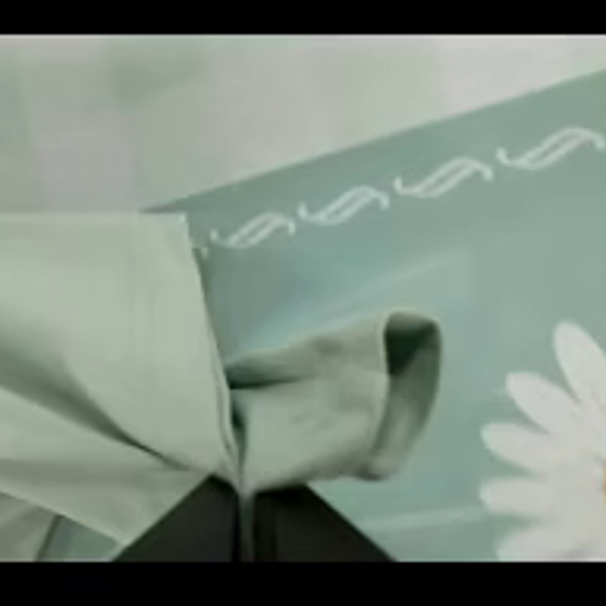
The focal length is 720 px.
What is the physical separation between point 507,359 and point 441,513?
0.066 meters

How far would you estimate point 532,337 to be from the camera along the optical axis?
0.269 metres

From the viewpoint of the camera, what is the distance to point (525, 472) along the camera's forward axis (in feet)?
0.900

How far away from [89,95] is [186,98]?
0.044 metres

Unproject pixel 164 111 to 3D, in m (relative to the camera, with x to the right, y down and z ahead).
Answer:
(-0.056, -0.078, 0.292)

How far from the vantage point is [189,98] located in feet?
0.950

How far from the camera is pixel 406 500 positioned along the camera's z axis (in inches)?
11.26

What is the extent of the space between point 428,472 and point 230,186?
137 millimetres

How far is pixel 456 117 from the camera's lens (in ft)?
0.879

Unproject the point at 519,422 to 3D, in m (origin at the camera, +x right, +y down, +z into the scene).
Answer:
(0.080, 0.044, 0.273)

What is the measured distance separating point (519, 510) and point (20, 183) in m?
0.245

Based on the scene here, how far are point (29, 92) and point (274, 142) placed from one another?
0.366 ft

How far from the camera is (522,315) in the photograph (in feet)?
0.883

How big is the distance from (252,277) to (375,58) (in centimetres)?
9.4

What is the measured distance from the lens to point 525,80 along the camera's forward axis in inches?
10.36

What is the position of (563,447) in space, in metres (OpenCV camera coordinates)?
(0.095, 0.053, 0.270)

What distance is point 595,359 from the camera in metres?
0.265

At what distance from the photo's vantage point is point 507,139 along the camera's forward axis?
26.5 cm
